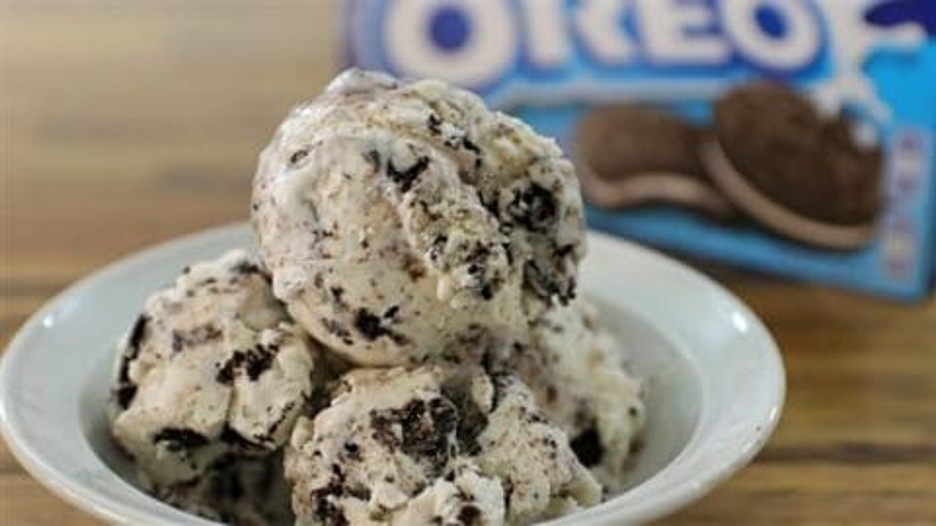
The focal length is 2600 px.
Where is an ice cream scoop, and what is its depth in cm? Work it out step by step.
Pixel: (416, 219)
Edges: (256, 187), (580, 258)
Span in the image = sqrt((580 - 256)^2 + (258 - 187)^2) = 332 px
Real span: about 5.5 cm
Depth = focal length * real span / span in the image = 2600 * 5.5 / 332 = 43.1 cm
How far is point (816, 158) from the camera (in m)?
0.571
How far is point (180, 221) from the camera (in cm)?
60.6
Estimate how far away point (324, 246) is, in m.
0.429
